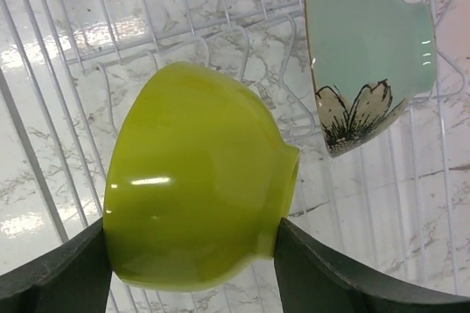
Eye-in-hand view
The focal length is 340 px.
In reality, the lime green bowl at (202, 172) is 7.3 centimetres wide.
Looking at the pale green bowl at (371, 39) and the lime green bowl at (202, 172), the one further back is the pale green bowl.
